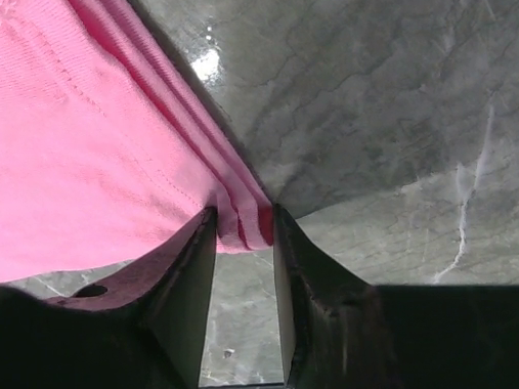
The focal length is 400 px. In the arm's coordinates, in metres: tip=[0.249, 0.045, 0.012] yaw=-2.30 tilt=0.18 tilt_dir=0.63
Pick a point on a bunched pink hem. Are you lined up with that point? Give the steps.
Bunched pink hem: at (248, 228)
Going straight down, the gripper lands at: (243, 216)
Offset right in the image ≈ 0.002 m
Offset up in the image ≈ -0.004 m
Image right, in the arm's axes = (cos(yaw), sin(yaw)) = (cos(-2.30), sin(-2.30)) = (-0.666, -0.746)
Image up, in the arm's axes = (-sin(yaw), cos(yaw)) = (0.746, -0.666)
Move = offset right * image right + offset up * image up = 0.002 * (-0.666, -0.746) + (-0.004) * (0.746, -0.666) = (-0.004, 0.001) m
Target = tip + move = (0.249, 0.045) + (-0.004, 0.001) = (0.245, 0.046) m
Distance to move = sqrt((-0.004)^2 + 0.001^2) = 0.004 m
Lined up (within 0.02 m)? 0.004 < 0.02, so yes
